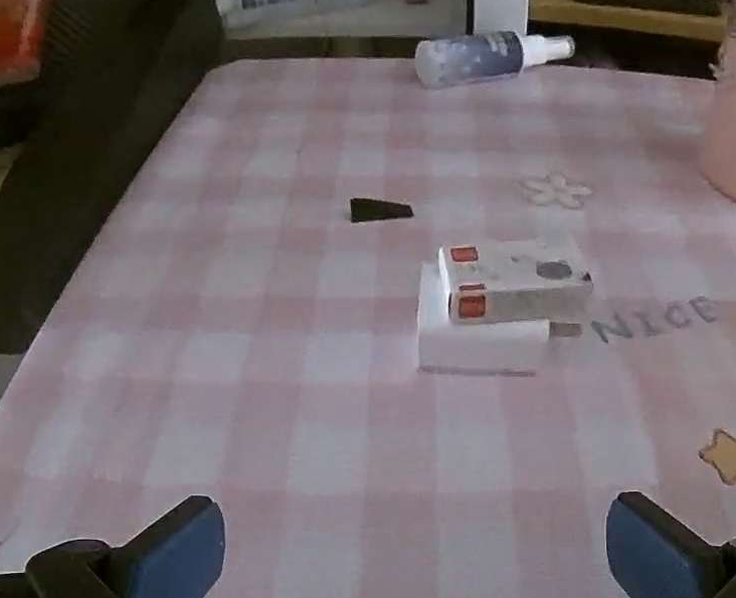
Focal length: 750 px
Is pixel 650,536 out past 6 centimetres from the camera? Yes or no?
yes
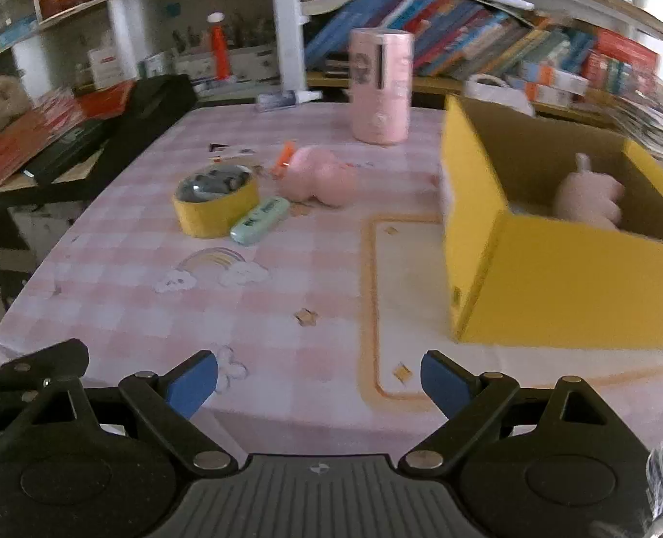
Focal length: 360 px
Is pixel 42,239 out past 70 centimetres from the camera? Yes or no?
yes
